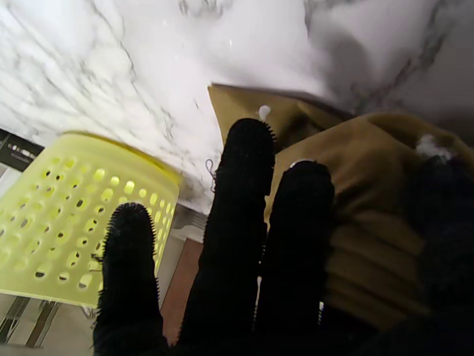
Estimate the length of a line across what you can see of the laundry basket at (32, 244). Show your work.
True size: about 17.7 cm
Opposite edges: (58, 300), (84, 134)
Size in pixels = sqrt((84 - 58)^2 + (300 - 134)^2) = 168 px
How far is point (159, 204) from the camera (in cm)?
34.0
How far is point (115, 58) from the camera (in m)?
0.181
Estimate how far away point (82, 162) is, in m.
0.294
